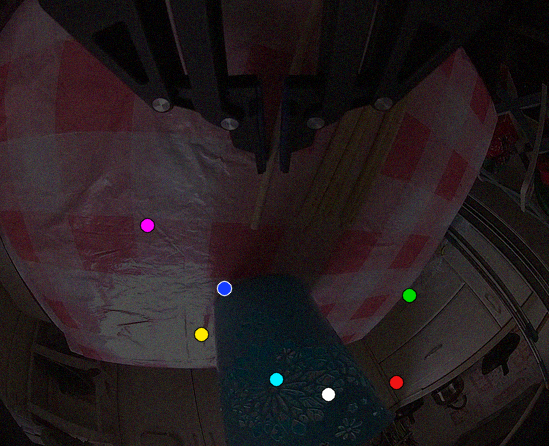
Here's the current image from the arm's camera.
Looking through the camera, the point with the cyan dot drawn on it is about 11 cm away.
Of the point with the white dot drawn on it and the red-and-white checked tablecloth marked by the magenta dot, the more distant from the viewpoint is the red-and-white checked tablecloth marked by the magenta dot.
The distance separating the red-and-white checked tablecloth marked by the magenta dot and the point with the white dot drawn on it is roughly 16 cm.
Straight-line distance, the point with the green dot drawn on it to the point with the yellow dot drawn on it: 121 cm.
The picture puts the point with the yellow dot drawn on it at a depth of 22 cm.
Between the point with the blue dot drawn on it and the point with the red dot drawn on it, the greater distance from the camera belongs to the point with the red dot drawn on it.
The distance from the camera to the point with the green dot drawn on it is 103 cm.
